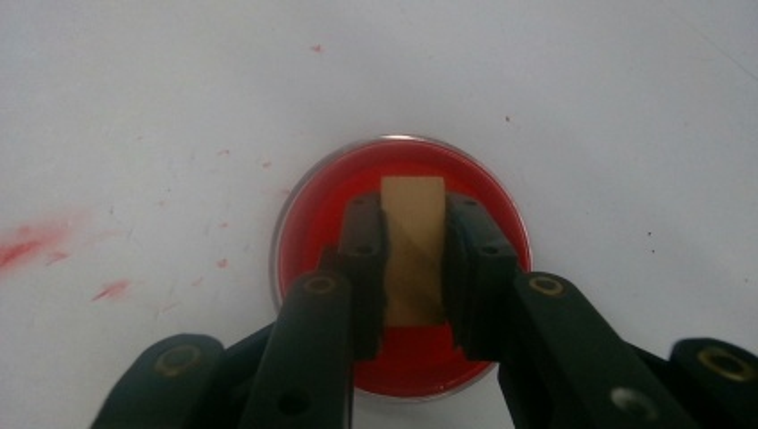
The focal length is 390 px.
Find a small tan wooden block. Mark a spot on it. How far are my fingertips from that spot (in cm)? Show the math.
Where the fingertips would meet: at (409, 236), depth ≈ 11.2 cm
Small tan wooden block: at (412, 193), depth ≈ 9.6 cm
Forward = object depth − fingertip depth = 9.6 − 11.2 = -1.6 cm
Right of the fingertips ≈ -0.1 cm
Down from the fingertips ≈ -1.2 cm
Distance = √(forward² + right² + down²) = √((-1.6)² + (-0.1)² + (-1.2)²) = 2.0 cm
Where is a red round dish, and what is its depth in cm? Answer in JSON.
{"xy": [419, 370], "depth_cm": 11.2}
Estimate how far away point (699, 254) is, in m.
0.146
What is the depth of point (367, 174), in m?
0.122
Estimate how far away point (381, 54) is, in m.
0.143
